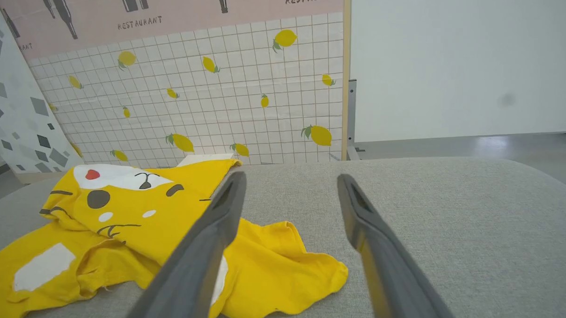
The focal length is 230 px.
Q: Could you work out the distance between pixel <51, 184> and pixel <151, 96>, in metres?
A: It comes to 0.517 metres.
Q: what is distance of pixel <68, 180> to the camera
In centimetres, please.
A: 35.3 centimetres, roughly.
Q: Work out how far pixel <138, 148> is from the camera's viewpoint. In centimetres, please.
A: 103.7 centimetres or so.
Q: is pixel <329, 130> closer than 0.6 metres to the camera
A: No.
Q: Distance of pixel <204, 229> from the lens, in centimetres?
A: Estimated at 7.3 centimetres.
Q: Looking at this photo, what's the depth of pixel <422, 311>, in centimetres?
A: Pixel <422, 311> sits about 5.4 centimetres away.
